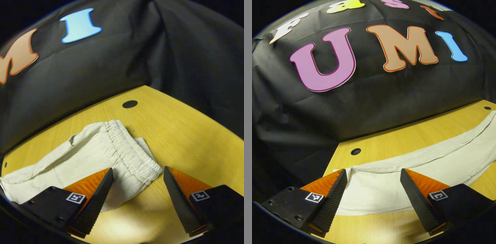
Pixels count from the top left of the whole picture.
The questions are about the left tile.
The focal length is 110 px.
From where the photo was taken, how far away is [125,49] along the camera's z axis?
360mm

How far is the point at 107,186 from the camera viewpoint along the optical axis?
113 millimetres

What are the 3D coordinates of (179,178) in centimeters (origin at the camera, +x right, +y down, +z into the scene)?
(6.4, 7.5, 9.6)

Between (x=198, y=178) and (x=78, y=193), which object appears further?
(x=198, y=178)

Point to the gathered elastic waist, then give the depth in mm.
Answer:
[131, 154], 171 mm

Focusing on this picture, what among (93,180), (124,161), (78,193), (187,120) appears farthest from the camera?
(187,120)

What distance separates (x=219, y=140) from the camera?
163 millimetres

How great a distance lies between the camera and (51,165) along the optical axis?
0.646 feet

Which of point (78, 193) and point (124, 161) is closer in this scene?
point (78, 193)

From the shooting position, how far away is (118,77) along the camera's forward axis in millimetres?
430

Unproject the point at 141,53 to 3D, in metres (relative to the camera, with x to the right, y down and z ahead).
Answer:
(0.075, -0.353, 0.399)

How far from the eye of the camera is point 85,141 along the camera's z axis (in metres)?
0.219

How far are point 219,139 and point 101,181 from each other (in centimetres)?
25.0

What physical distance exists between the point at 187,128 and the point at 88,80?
394 mm

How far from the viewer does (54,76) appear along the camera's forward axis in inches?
12.93

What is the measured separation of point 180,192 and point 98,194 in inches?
3.14

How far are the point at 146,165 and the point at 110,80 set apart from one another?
0.401 meters

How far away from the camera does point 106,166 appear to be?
17.5 cm
